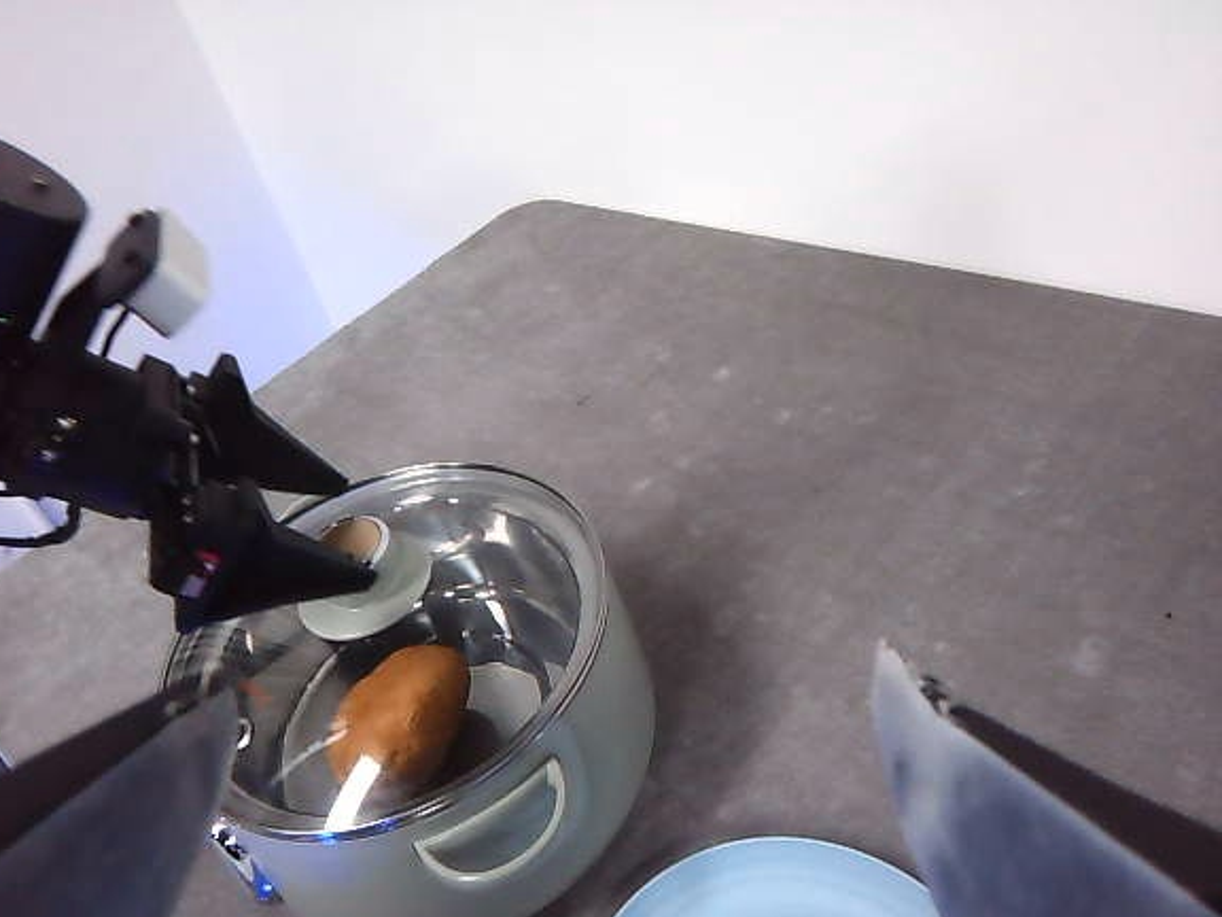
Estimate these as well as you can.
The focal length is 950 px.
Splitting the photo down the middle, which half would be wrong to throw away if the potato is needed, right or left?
left
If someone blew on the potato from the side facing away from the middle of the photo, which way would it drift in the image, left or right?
right
